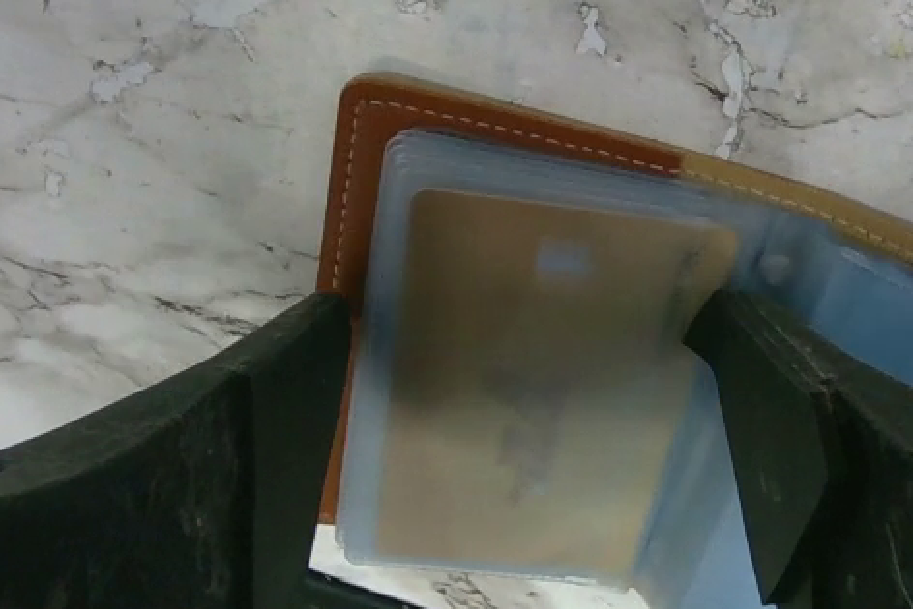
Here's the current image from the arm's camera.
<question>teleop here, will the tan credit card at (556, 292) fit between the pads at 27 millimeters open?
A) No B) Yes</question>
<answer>A</answer>
